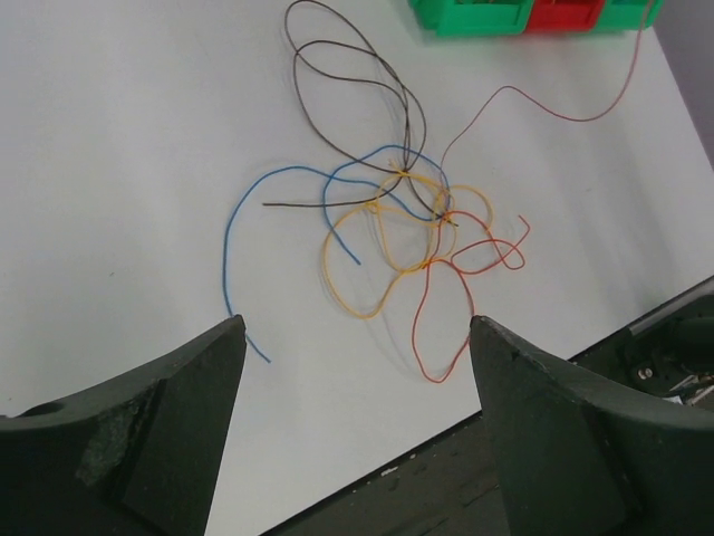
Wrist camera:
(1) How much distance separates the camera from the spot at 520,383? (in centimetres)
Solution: 10.1 cm, roughly.
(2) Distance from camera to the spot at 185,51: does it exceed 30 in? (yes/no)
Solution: No.
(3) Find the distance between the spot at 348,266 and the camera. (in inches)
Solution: About 15.1 in from the camera.
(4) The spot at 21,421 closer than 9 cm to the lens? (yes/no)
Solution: Yes.
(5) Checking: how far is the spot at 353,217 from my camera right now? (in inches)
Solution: 15.5 in from the camera.
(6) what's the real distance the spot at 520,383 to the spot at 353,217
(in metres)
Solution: The distance is about 0.307 m.
